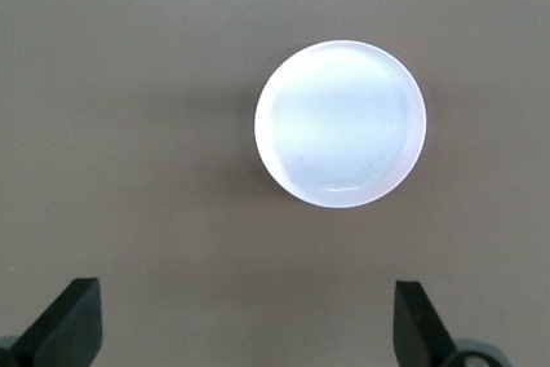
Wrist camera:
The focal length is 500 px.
Is the pointing axis of your fingers within 4 centimetres of the white dish at <341, 123>? Reply YES or NO. NO
What forward advance puts the fingertips level with the white dish at <341, 123>? Roughly is fine. Write numbers in words. thirty-nine centimetres
